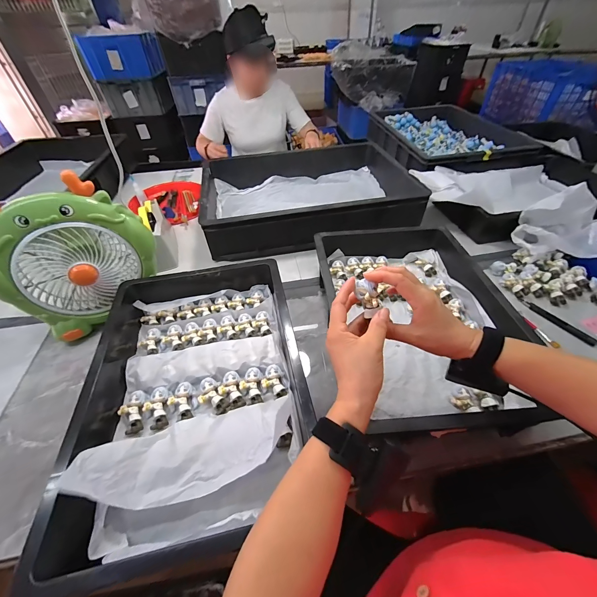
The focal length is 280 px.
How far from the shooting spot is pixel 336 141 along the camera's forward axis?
2151 mm

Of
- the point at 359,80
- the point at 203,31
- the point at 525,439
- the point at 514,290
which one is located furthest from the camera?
the point at 359,80

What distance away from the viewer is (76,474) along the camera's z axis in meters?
0.30

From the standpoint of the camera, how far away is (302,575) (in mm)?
222

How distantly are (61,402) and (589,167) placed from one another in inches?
51.84

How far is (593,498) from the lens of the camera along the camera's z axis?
0.42m

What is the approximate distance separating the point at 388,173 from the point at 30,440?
1.01 meters

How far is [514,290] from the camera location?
1.954 feet

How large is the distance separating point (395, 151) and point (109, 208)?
0.94 meters

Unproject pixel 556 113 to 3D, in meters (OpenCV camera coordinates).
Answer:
(1.378, -0.989, 1.476)

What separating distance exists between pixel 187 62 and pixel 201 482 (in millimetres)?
2204

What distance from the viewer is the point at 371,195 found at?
88.5 cm

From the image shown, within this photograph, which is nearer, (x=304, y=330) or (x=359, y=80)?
(x=304, y=330)

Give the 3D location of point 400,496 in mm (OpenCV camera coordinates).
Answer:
(307, 600, 836)

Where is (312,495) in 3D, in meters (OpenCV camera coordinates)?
(0.013, 0.177, 0.248)

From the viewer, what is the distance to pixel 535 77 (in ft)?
5.12

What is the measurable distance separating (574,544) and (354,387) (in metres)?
0.49

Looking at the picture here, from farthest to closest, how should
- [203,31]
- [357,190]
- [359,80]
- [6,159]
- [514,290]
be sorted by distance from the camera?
[359,80] > [203,31] > [6,159] > [357,190] > [514,290]

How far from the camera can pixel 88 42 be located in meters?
1.61

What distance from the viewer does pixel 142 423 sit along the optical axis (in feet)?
1.36

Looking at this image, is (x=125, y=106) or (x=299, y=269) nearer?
(x=299, y=269)

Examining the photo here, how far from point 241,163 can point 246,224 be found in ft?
1.17
